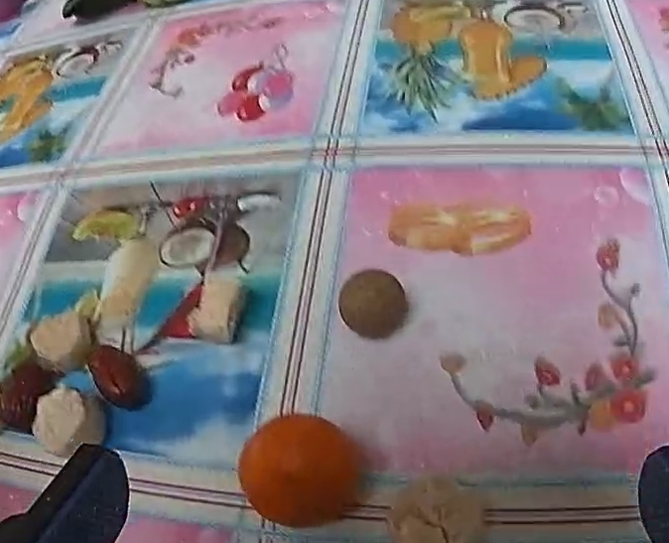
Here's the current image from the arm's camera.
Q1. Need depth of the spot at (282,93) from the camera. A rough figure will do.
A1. It's 30 cm away.

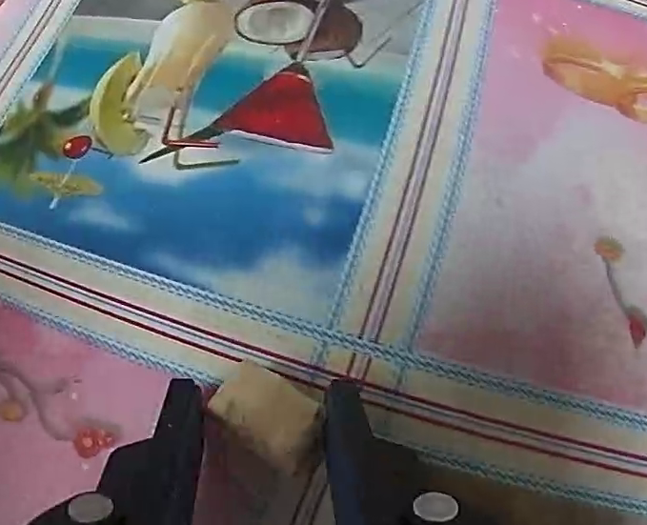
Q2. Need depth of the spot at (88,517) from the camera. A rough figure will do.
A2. It's 7 cm away.

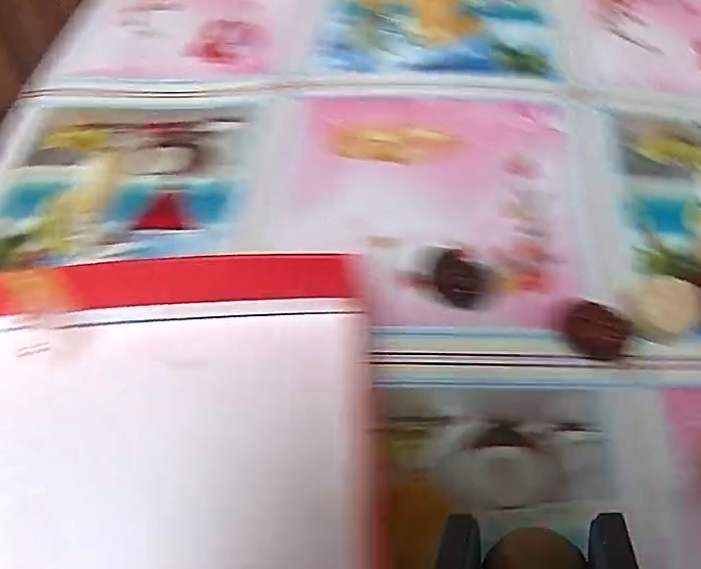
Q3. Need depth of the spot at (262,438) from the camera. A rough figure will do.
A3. It's 20 cm away.

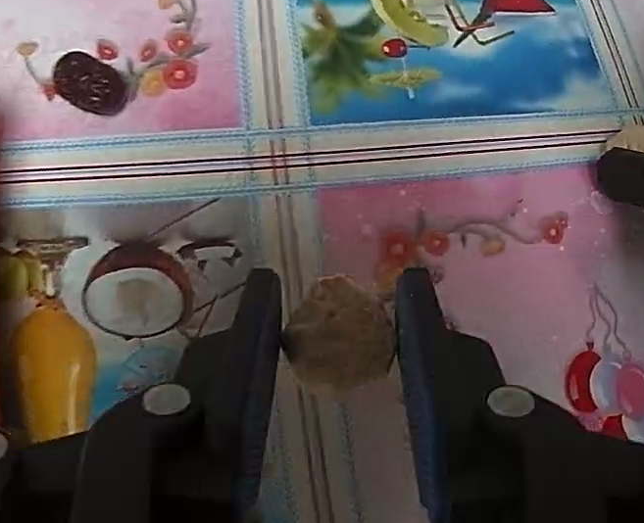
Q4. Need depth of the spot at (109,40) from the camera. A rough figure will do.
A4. It's 20 cm away.

